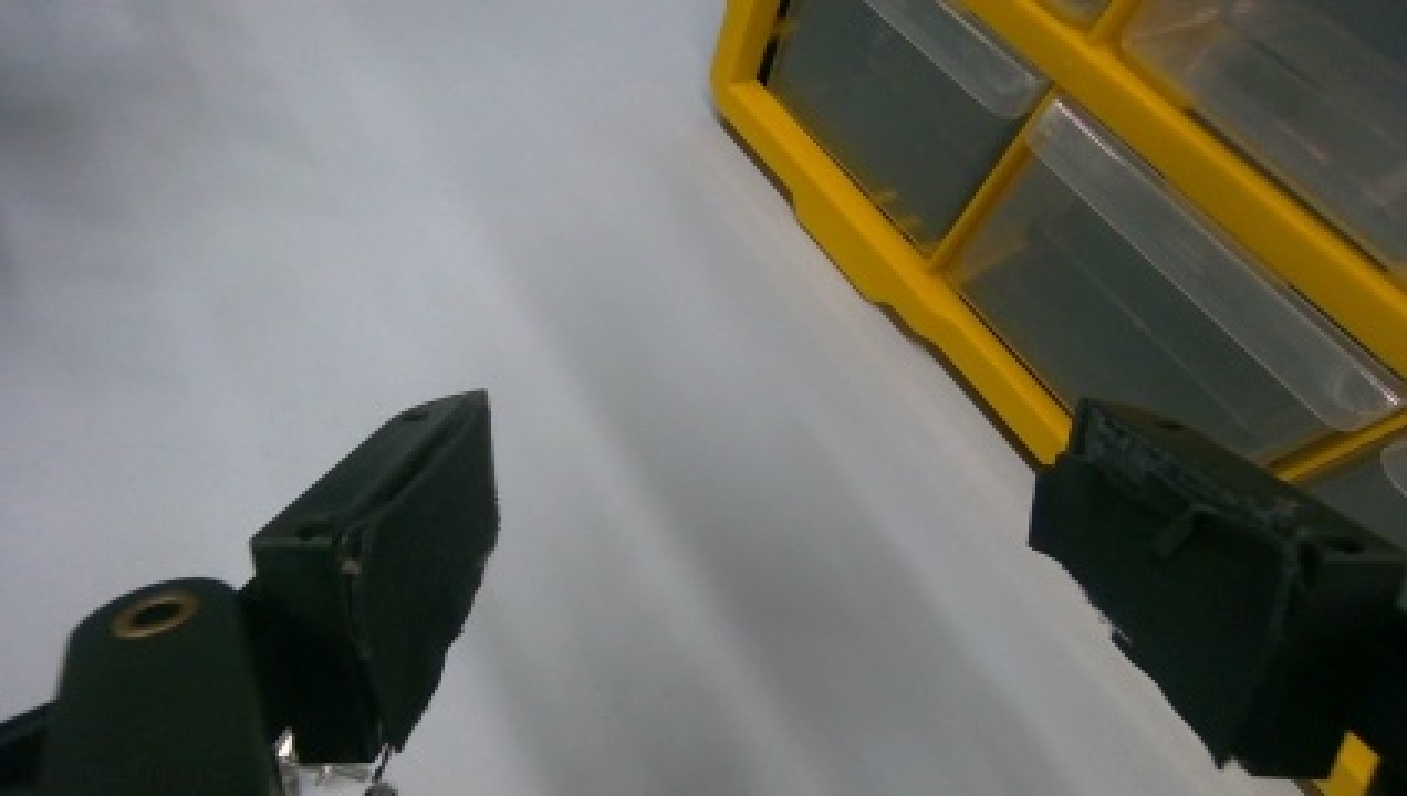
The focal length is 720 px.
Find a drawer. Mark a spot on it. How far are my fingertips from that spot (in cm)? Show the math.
Where the fingertips would meet: at (758, 439), depth ≈ 11.2 cm
Drawer: at (1139, 313), depth ≈ 21.6 cm
Ahead = object depth - fingertip depth = 21.6 - 11.2 = 10.4 cm
Right of the fingertips ≈ 12.3 cm
Down from the fingertips ≈ -3.2 cm
Total distance = √(ahead² + right² + down²) = √(10.4² + 12.3² + (-3.2)²) = 16.4 cm
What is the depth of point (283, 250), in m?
0.247
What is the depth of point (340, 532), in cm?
6.3
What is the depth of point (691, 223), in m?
0.298
